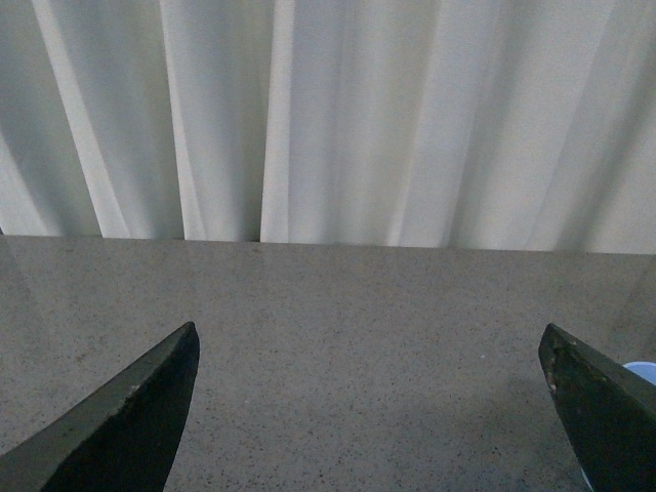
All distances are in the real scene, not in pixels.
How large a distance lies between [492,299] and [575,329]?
0.10 meters

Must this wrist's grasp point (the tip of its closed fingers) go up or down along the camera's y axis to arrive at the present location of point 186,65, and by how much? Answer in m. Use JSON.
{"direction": "up", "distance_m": 0.250}

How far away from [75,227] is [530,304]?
74.2cm

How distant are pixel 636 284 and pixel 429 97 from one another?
41.5 cm

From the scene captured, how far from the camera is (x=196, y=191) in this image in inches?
24.00

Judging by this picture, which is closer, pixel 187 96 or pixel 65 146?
pixel 187 96

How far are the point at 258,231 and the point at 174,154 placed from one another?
0.18 meters

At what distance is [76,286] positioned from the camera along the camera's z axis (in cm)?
56.0

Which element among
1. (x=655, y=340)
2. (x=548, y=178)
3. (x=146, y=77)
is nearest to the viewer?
(x=655, y=340)

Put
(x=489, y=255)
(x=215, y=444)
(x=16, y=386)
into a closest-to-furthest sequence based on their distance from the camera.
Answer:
(x=215, y=444) → (x=16, y=386) → (x=489, y=255)

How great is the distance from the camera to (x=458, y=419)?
0.39 metres

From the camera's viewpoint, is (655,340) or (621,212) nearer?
(655,340)

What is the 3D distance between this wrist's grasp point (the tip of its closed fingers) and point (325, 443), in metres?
0.31

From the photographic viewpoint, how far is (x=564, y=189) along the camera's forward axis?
61.9 cm

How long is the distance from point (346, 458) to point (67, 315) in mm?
389

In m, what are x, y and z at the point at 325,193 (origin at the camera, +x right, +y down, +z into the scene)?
(-0.003, -0.089, 0.621)

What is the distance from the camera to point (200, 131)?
553 mm

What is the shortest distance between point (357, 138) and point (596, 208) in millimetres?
406

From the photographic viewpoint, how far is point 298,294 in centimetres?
56.2

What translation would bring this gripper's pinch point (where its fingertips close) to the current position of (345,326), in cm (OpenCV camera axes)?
(1.4, 7.1, 40.6)

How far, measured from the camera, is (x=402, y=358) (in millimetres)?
464

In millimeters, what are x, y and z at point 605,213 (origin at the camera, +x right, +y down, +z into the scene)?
(446, -62, 652)

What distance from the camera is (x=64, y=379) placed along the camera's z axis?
0.42 metres

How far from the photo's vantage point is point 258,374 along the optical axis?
43.6cm

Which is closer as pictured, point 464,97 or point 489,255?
point 464,97

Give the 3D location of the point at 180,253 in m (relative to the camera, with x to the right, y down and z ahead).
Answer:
(-0.231, 0.003, 0.644)

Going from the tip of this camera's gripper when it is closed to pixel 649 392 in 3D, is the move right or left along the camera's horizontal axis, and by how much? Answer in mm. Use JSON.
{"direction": "right", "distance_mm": 50}
